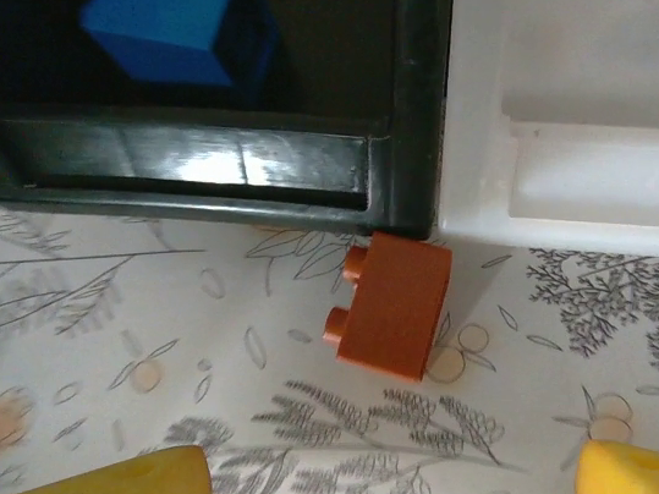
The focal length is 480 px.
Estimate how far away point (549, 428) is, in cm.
13.0
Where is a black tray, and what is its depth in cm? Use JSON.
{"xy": [188, 153], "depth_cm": 11.2}
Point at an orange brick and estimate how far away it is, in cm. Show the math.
Location: (390, 306)
Endpoints: (369, 366), (408, 240)
Apparent size = √((408 - 369)² + (366 - 240)²) = 132 px
True size ≈ 3.0 cm
Distance from the camera = focal length · true size / apparent size = 480 · 3.0 / 132 = 10.9 cm
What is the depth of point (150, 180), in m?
0.12
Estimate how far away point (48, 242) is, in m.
0.16
